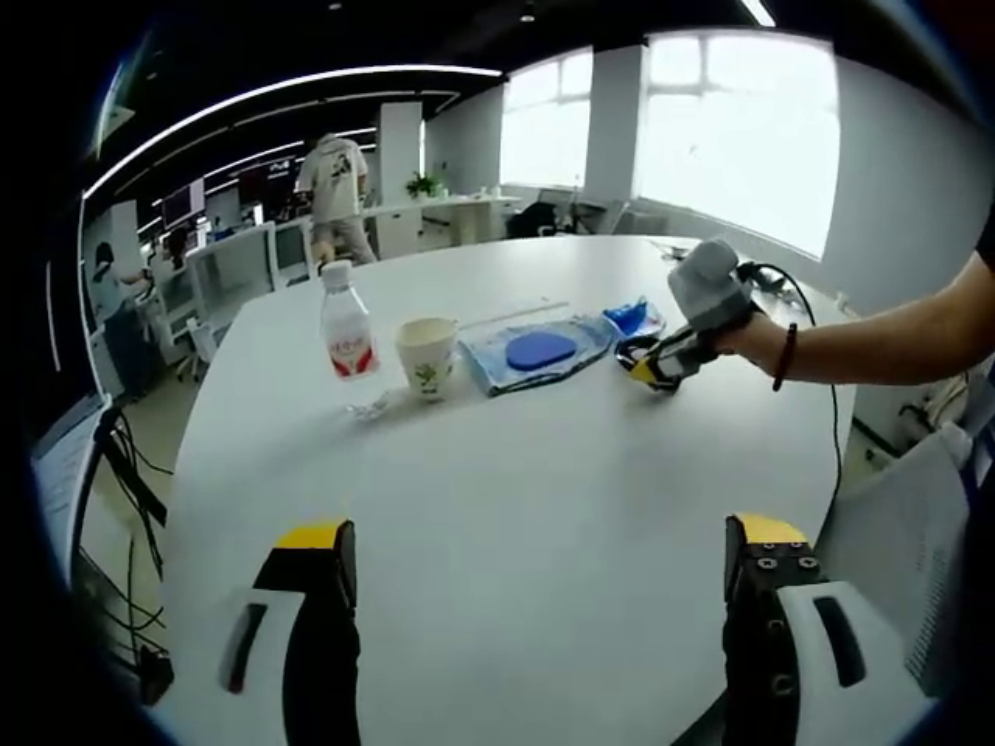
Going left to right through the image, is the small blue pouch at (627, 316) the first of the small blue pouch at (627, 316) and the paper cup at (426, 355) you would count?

no

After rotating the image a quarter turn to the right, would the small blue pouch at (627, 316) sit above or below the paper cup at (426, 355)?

below

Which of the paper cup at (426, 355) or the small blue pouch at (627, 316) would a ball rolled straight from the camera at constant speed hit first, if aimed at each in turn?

the paper cup

